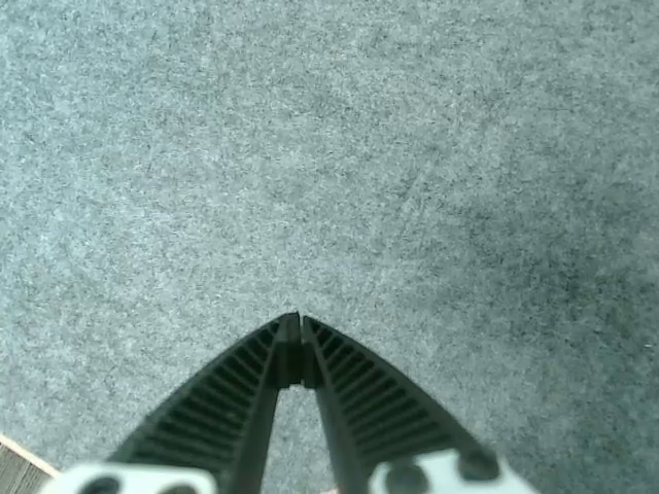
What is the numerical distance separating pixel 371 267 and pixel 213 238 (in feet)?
0.299

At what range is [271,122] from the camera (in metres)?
0.265

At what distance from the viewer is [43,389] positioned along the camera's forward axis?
0.270m

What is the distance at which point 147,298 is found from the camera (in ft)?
0.877

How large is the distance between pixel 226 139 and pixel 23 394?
19.0 cm

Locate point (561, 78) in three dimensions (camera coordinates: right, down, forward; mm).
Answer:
(126, -91, 252)

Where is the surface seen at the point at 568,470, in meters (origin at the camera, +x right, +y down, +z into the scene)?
(0.126, 0.117, 0.244)

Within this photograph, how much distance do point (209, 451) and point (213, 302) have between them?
0.187 metres

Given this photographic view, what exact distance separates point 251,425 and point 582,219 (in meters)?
0.225

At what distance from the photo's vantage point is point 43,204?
274mm

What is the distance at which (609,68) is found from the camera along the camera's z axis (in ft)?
0.820

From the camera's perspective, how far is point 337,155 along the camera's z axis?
261mm

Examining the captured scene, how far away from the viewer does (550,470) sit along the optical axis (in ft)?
0.803

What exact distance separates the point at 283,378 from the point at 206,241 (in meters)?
0.165

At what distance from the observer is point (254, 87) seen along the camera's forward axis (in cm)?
26.7

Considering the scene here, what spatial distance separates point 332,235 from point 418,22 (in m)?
0.128

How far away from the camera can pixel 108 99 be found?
0.274 meters

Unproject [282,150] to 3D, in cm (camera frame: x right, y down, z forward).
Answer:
(-2.6, -5.5, 26.4)
